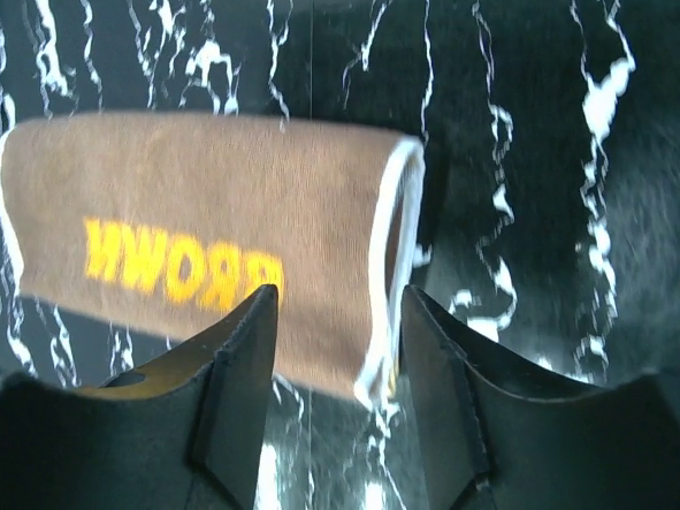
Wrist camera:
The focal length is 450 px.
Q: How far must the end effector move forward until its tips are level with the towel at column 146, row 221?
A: Ignoring sideways offset, the towel at column 146, row 221 is ahead of the fingertips along the gripper's axis by 8.3cm.
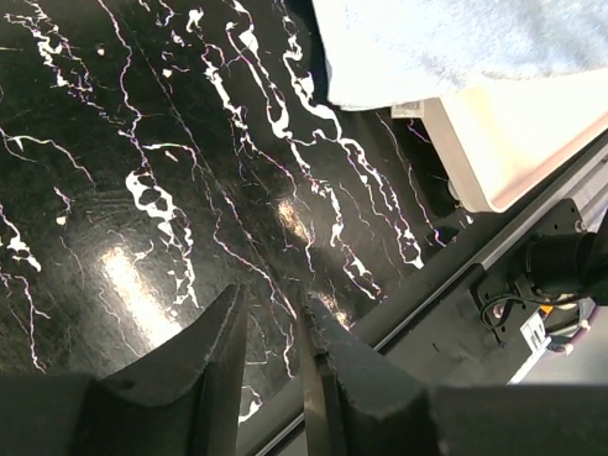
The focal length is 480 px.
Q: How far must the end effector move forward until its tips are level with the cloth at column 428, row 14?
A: Ignoring sideways offset, the cloth at column 428, row 14 is ahead of the fingertips along the gripper's axis by 31.3cm.
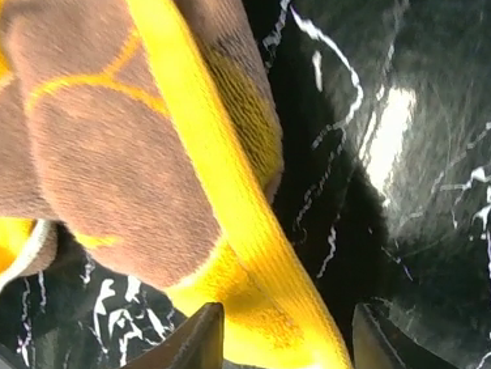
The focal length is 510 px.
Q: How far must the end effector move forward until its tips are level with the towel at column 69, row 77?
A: Ignoring sideways offset, the towel at column 69, row 77 is ahead of the fingertips along the gripper's axis by 4.9cm.
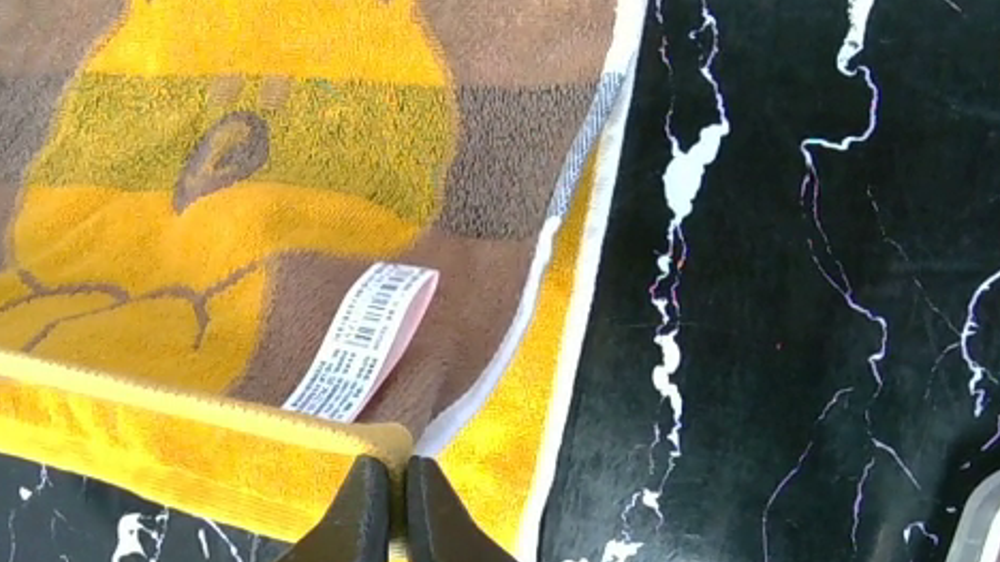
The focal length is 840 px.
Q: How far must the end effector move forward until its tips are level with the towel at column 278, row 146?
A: Ignoring sideways offset, the towel at column 278, row 146 is ahead of the fingertips along the gripper's axis by 15.2cm.
